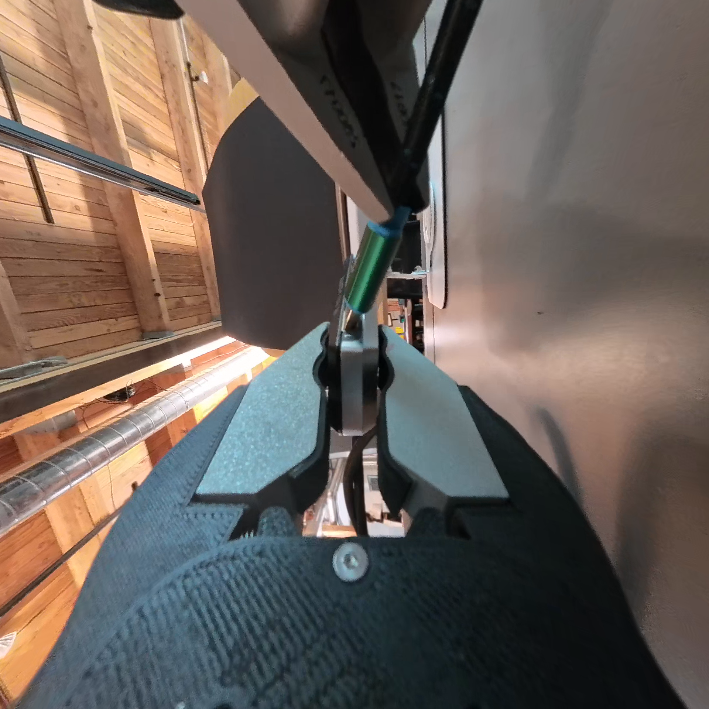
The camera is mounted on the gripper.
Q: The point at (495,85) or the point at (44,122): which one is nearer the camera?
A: point at (495,85)
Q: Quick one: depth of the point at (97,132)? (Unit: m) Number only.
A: 2.68
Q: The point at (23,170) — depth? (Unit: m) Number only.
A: 2.19
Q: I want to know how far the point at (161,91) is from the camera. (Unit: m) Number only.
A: 3.62
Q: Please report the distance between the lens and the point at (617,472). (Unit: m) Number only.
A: 0.08
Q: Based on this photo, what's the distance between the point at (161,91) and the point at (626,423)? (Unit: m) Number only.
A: 5.37
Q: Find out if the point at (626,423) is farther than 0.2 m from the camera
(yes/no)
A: No.
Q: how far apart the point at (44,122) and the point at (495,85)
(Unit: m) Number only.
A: 3.74
